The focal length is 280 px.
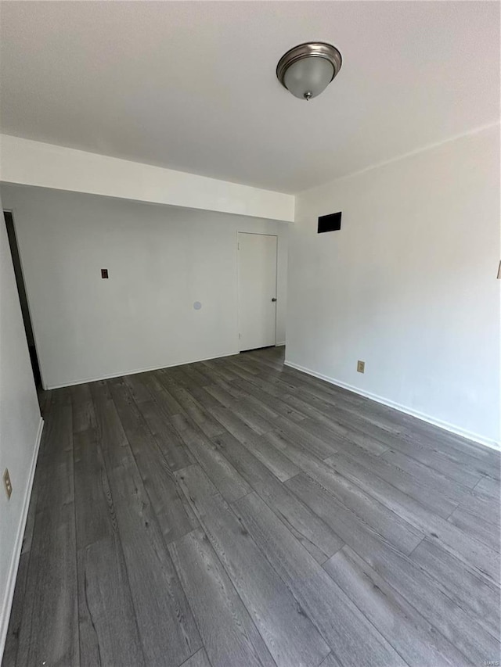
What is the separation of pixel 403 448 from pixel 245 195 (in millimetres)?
2967

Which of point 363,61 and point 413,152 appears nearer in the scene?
point 363,61

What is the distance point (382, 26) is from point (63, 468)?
9.91ft

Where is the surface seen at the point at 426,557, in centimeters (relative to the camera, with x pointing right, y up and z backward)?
(86, -110, -135)

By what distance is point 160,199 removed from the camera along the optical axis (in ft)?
8.62

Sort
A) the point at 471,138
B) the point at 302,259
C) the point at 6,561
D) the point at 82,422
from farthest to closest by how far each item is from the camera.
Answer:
1. the point at 302,259
2. the point at 82,422
3. the point at 471,138
4. the point at 6,561

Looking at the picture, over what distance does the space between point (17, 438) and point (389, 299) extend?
311cm

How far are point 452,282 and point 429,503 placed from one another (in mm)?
1656

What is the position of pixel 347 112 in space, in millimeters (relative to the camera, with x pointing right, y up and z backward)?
(609, 1379, -1720)

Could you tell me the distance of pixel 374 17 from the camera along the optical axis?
107 cm

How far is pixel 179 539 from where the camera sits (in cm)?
144

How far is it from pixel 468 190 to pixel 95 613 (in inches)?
130

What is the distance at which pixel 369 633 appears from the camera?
106 centimetres

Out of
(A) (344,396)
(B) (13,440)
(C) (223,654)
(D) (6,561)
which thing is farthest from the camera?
(A) (344,396)

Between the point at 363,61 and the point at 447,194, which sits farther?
the point at 447,194

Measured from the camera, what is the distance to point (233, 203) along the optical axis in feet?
10.1

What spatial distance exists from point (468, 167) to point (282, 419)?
250 centimetres

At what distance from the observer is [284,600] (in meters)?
1.17

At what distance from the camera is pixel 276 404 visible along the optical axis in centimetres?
290

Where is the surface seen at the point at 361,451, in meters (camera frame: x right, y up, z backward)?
(0.86, -0.92, -2.13)

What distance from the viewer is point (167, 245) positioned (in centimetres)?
379

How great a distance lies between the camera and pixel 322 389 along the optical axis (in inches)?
129
